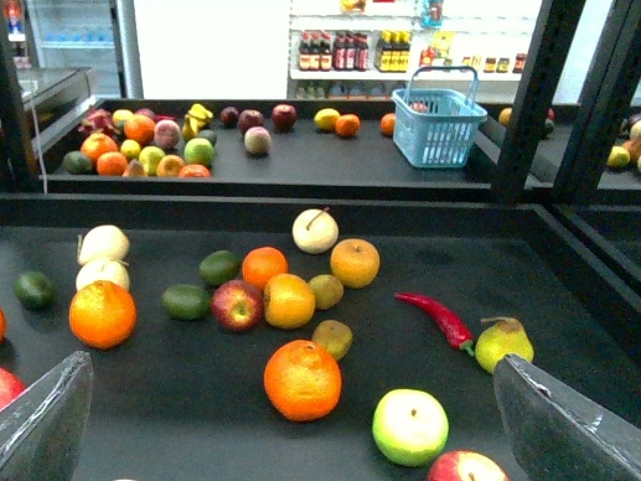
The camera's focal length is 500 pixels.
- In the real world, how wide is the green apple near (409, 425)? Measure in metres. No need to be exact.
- The real-world width of the green apple near (409, 425) is close to 0.08m.
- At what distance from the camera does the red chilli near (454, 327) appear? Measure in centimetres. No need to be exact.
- The red chilli near (454, 327) lies at roughly 75cm from the camera.
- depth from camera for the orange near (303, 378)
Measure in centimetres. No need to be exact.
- The depth of the orange near (303, 378) is 59cm.
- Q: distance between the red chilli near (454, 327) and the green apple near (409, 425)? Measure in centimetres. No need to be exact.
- The red chilli near (454, 327) and the green apple near (409, 425) sit about 26cm from each other.
